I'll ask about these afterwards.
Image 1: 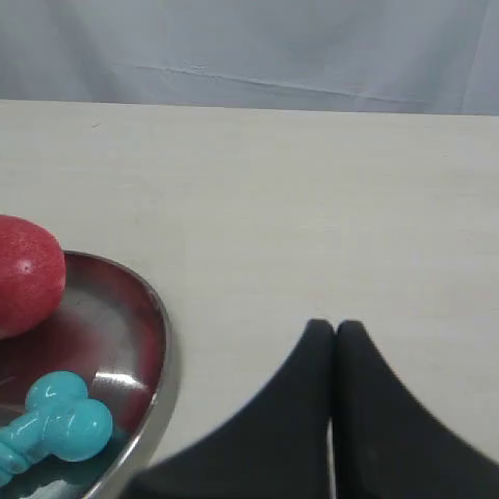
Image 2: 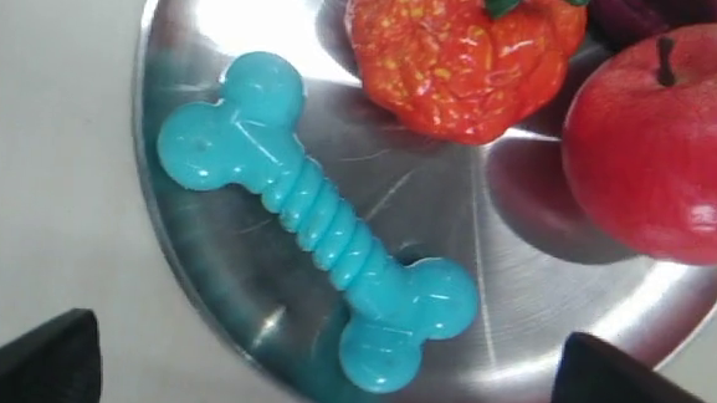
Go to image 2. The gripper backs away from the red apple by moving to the left.
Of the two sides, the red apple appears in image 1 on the left.
